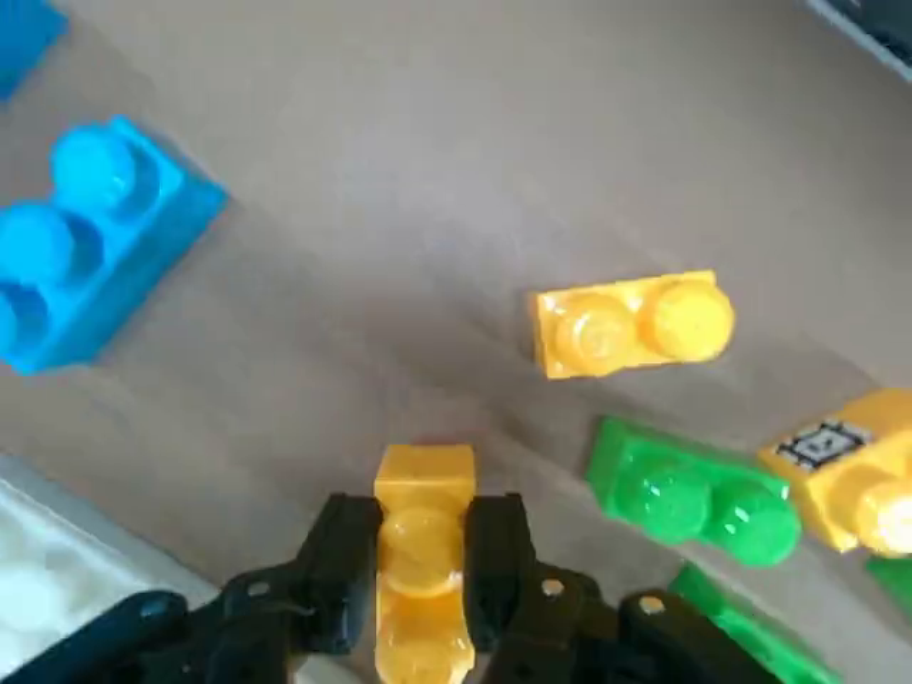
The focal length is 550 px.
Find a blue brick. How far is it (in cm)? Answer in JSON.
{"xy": [86, 235], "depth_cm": 18.2}
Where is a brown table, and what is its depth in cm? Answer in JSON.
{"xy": [385, 214], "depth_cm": 22.6}
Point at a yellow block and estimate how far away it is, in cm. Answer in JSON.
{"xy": [423, 569], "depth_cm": 13.5}
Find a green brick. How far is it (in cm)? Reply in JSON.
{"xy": [696, 492], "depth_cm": 18.2}
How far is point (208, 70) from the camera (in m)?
0.221
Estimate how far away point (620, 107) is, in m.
0.222
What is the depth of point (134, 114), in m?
0.223
